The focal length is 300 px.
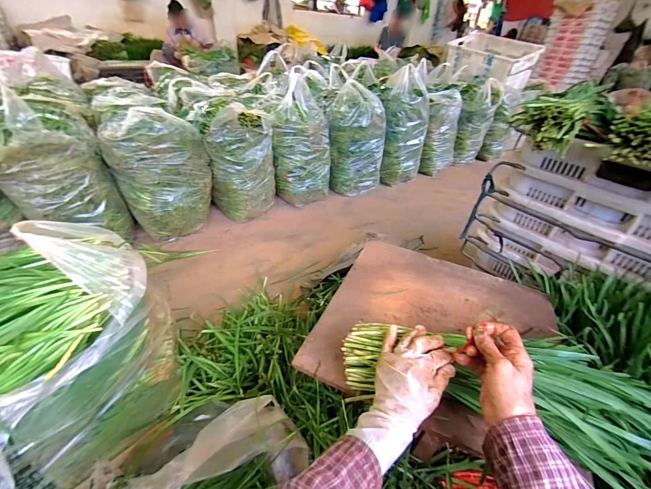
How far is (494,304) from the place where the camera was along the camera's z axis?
63.8cm

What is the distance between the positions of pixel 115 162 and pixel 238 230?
0.538 metres

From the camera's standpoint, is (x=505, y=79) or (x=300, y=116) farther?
(x=505, y=79)

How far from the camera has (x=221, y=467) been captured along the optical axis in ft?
1.737

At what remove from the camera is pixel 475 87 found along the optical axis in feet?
6.392

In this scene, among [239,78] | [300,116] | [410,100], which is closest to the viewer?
[300,116]

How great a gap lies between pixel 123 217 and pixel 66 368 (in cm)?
96.1

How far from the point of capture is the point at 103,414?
0.519 metres

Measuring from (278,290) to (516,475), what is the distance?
91.0 centimetres

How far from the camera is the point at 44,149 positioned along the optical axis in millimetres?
949

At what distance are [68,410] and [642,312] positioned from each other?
38.95 inches

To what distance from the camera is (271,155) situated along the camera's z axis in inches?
54.50

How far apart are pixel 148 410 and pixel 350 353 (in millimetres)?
454

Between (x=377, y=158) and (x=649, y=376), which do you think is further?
(x=377, y=158)

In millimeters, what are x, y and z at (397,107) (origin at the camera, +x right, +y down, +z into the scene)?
(390, -738, 1611)

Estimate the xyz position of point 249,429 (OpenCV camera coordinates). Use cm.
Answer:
(-13.8, 33.5, 53.9)

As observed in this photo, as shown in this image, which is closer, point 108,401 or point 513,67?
point 108,401

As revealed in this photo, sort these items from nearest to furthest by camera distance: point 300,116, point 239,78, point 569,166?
point 569,166, point 300,116, point 239,78

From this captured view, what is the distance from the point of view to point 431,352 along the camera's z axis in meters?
0.407

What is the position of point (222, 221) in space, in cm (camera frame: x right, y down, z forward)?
(-50.1, -11.3, 145.1)

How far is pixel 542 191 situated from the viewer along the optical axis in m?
0.726

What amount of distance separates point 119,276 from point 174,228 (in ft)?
2.715

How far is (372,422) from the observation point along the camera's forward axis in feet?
1.170
